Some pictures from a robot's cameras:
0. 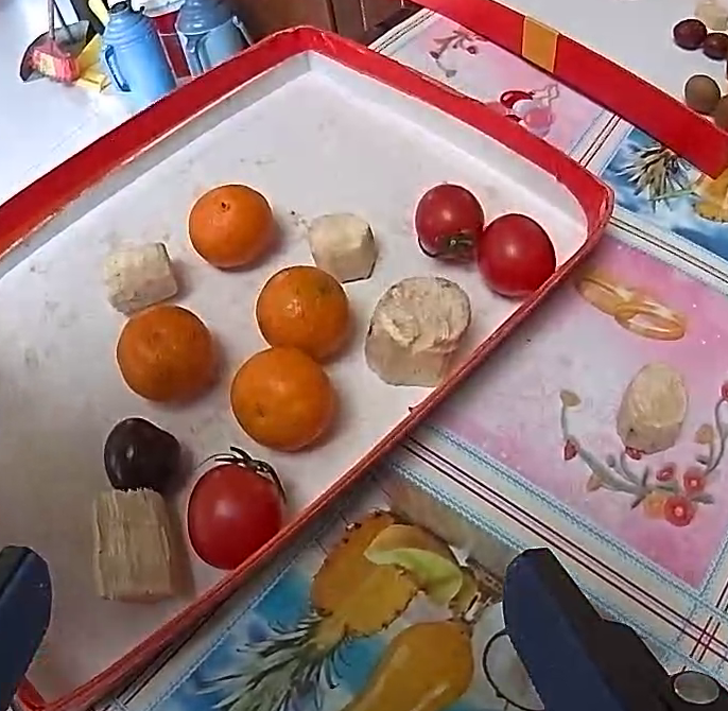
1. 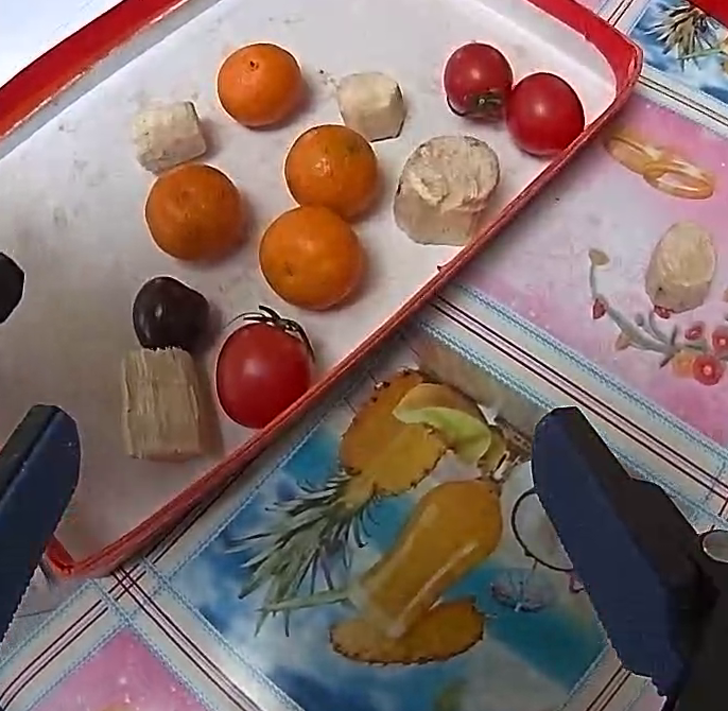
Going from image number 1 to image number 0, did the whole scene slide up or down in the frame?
down
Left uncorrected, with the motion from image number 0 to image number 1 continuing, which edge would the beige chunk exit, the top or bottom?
top
